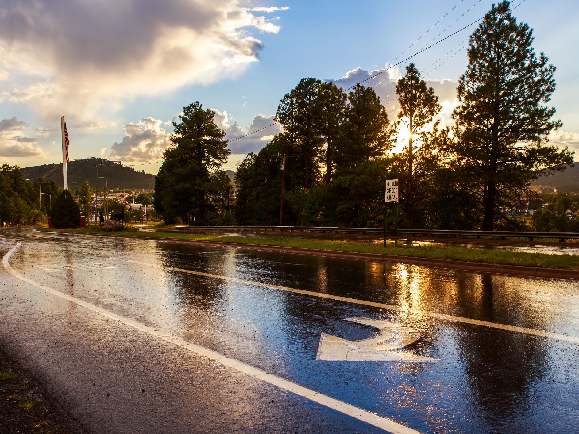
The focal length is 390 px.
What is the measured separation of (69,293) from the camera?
847 cm

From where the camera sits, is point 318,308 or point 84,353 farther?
point 318,308

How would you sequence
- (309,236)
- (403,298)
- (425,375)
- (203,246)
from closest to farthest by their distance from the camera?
(425,375) → (403,298) → (203,246) → (309,236)

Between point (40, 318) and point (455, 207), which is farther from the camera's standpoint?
point (455, 207)

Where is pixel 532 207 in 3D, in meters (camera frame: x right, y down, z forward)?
(19.72, -0.80, 32.40)

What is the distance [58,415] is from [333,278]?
801cm

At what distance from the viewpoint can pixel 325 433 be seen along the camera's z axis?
3067 millimetres

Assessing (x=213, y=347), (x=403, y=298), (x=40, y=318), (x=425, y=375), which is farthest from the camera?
(x=403, y=298)

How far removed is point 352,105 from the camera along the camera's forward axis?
147ft

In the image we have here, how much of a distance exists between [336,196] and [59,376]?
39.1 metres

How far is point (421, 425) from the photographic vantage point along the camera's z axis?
322cm

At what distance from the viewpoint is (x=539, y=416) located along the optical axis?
3.41 metres

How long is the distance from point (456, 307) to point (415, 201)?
3139cm

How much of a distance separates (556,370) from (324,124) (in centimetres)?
5141

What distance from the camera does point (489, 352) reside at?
498 cm

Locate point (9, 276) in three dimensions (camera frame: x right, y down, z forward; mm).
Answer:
(-7878, 1677, 10852)

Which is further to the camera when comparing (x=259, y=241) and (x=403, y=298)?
(x=259, y=241)

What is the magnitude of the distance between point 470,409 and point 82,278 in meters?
9.95

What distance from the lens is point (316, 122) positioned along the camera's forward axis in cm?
5452

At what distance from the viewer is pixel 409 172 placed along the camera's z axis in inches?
1396

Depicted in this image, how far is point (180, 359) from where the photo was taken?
4.66 metres

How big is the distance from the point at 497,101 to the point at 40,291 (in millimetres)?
32494

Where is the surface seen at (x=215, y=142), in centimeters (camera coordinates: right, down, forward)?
(-1097, -1100, 5780)
